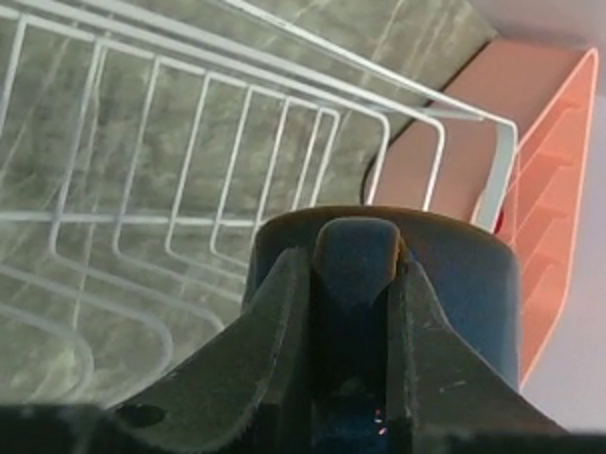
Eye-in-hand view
Point (565, 207) has a depth from the camera of 27.0 inches.
The distance from the camera to point (205, 27) comes out to 13.6 inches.
Along the camera's viewing axis, point (261, 111) is 15.6 inches out.
Along the camera's viewing axis, point (497, 381) is 3.4 inches out.
Of point (467, 219) and point (223, 165), the more distant from the viewpoint is point (467, 219).
Point (345, 183) appears at a camera distance of 19.4 inches.
The actual distance between point (497, 381) and point (345, 183) is close to 16.1 inches.
